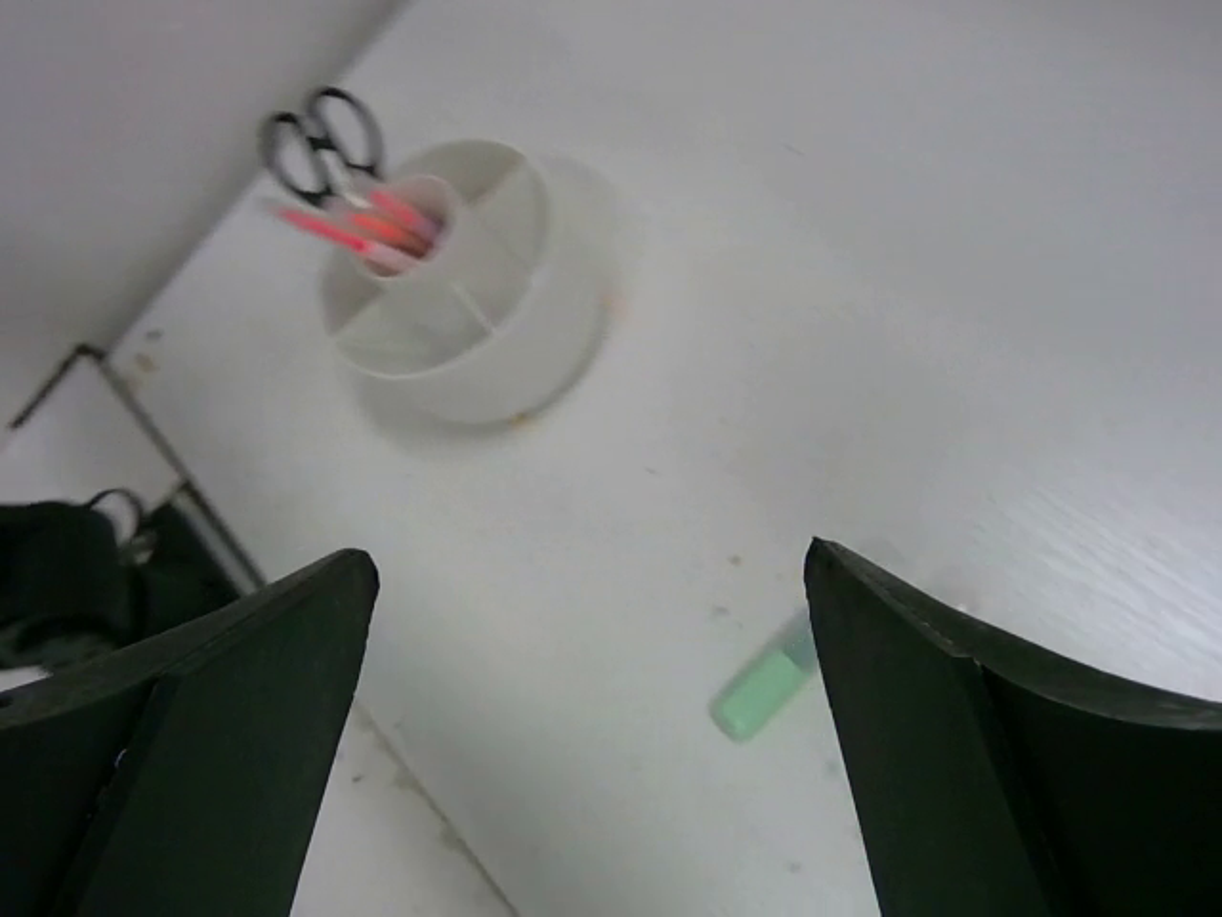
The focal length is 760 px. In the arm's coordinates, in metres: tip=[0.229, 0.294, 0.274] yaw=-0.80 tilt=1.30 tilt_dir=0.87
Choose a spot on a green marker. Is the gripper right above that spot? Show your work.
Green marker: at (760, 688)
Going straight down, the gripper lands at: (783, 692)
Error right in the picture ~ -0.011 m
Error up in the picture ~ 0.003 m
Picture right, in the arm's axes = (cos(yaw), sin(yaw)) = (cos(-0.80), sin(-0.80)) = (0.697, -0.717)
Picture up, in the arm's axes = (-sin(yaw), cos(yaw)) = (0.717, 0.697)
Move = error right * picture right + error up * picture up = -0.011 * (0.697, -0.717) + 0.003 * (0.717, 0.697) = (-0.006, 0.010) m
Target = tip + move = (0.229, 0.294) + (-0.006, 0.010) = (0.223, 0.304) m
Distance to move = sqrt((-0.006)**2 + 0.010**2) = 0.012 m
Lined up (within 0.02 m)? 0.012 < 0.02, so yes
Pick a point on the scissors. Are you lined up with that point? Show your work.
Scissors: at (308, 128)
Going straight down, the gripper lands at: (783, 692)
Error right in the picture ~ -0.212 m
Error up in the picture ~ 0.301 m
Picture right, in the arm's axes = (cos(yaw), sin(yaw)) = (cos(-0.80), sin(-0.80)) = (0.697, -0.717)
Picture up, in the arm's axes = (-sin(yaw), cos(yaw)) = (0.717, 0.697)
Move = error right * picture right + error up * picture up = -0.212 * (0.697, -0.717) + 0.301 * (0.717, 0.697) = (0.068, 0.362) m
Target = tip + move = (0.229, 0.294) + (0.068, 0.362) = (0.297, 0.656) m
Distance to move = sqrt(0.068**2 + 0.362**2) = 0.368 m
Lined up (within 0.02 m)? 0.368 >= 0.02, so no
